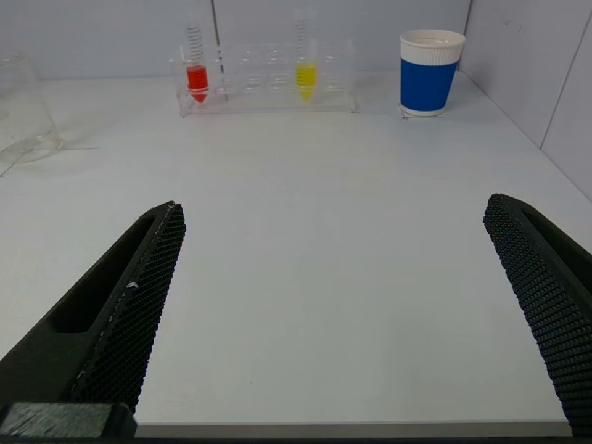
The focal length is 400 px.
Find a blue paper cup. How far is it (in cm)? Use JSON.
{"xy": [431, 47], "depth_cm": 46.0}
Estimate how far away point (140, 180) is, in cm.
41.9
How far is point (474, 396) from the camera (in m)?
0.226
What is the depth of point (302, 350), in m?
0.253
